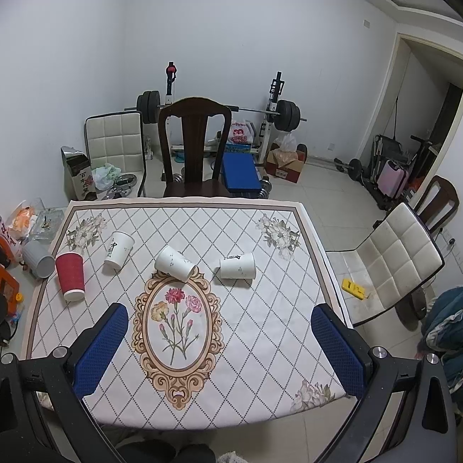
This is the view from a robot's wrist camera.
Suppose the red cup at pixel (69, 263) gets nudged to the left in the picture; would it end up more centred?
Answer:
No.
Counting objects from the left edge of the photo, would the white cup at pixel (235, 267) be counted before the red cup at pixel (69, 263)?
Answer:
No.
